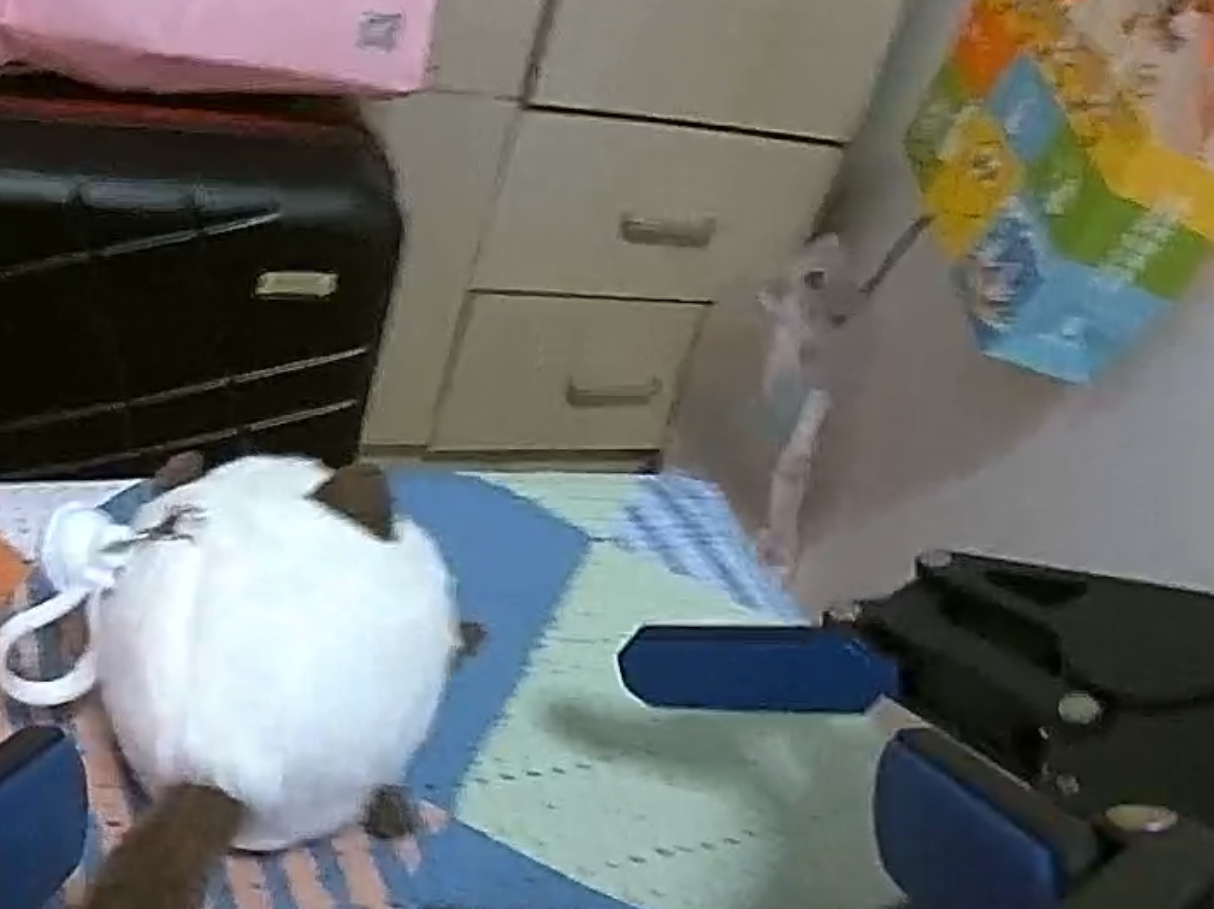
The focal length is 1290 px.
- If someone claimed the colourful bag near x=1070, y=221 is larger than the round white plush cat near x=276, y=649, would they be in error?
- no
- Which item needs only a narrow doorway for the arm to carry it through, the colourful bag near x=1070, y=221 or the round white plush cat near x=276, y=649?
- the round white plush cat
